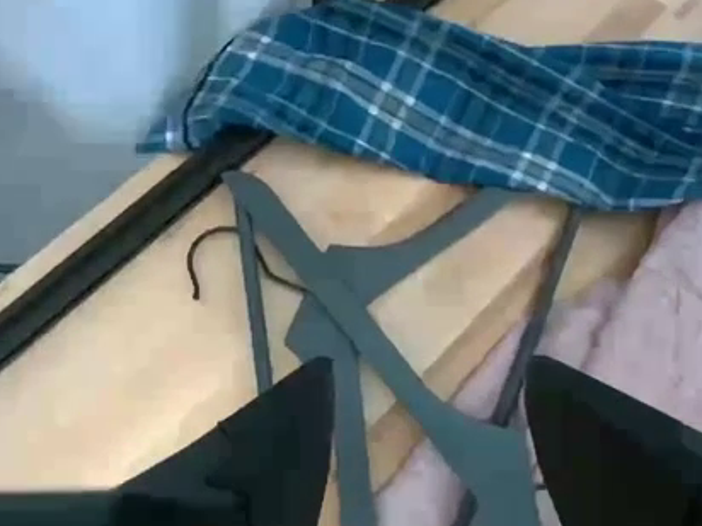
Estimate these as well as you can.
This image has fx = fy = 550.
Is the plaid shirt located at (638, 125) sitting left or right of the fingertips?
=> Right.
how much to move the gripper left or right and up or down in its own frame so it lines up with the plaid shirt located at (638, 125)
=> 16.5 centimeters right, 3.4 centimeters up.
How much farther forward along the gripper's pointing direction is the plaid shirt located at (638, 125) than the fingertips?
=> Approximately 30.4 centimeters.
